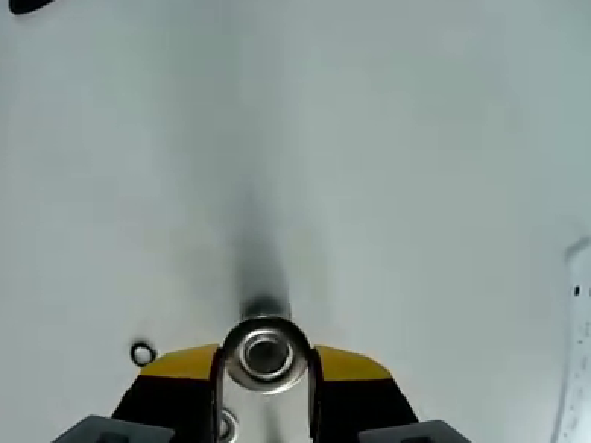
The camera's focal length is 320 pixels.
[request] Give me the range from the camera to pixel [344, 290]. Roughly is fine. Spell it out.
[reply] twenty centimetres
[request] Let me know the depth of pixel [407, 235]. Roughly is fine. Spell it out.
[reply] twenty centimetres
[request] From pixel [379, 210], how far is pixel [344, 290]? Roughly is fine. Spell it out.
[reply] six centimetres
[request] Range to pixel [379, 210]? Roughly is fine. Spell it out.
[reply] twenty centimetres
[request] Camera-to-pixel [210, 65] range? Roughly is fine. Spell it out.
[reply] twenty centimetres
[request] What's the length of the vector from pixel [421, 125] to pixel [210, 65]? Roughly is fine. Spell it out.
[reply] sixteen centimetres
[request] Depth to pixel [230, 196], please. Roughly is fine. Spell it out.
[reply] twenty centimetres
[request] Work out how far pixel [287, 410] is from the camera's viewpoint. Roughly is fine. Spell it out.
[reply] nineteen centimetres
